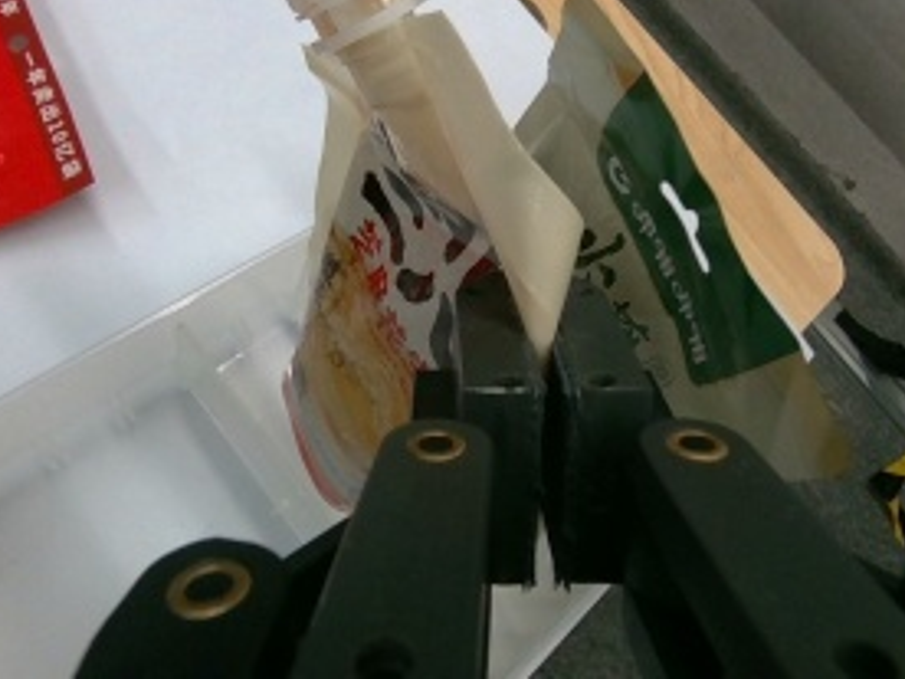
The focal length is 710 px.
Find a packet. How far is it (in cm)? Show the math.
Position in the image: (716, 342)
Endpoints: (552, 72), (789, 477)
Size in the image = sqrt((789 - 552)^2 + (477 - 72)^2) = 469 px
Actual size ≈ 12.5 cm
Depth = focal length * actual size / size in the image = 710 * 12.5 / 469 = 18.9 cm
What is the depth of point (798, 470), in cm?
16.3
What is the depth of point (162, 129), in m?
0.305
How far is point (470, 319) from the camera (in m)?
0.097
